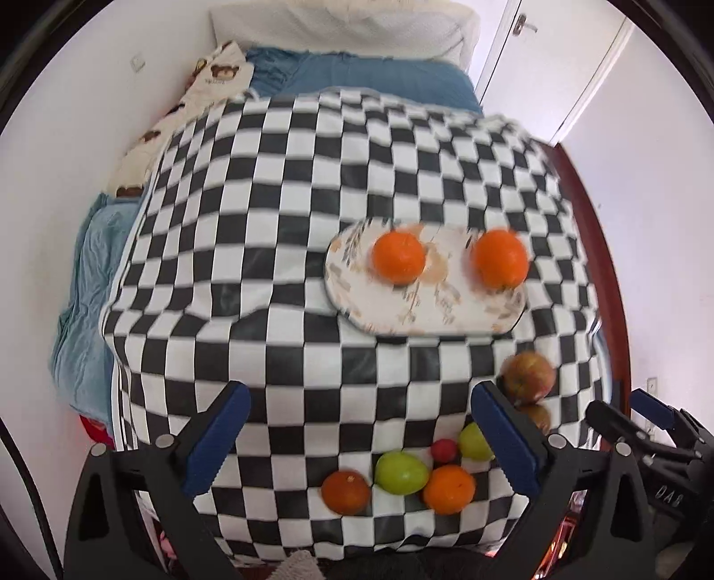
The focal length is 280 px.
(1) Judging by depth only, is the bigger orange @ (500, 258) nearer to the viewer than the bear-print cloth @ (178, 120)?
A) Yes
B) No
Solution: A) Yes
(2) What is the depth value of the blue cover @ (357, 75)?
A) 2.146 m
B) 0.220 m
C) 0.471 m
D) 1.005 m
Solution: D) 1.005 m
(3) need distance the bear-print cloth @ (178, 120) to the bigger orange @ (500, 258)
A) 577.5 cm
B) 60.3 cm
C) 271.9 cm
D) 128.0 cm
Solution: D) 128.0 cm
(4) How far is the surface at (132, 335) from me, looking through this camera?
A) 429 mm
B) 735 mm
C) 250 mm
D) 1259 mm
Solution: C) 250 mm
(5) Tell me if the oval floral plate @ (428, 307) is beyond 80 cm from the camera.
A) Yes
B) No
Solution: B) No
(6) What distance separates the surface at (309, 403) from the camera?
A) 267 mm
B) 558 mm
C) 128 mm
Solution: A) 267 mm
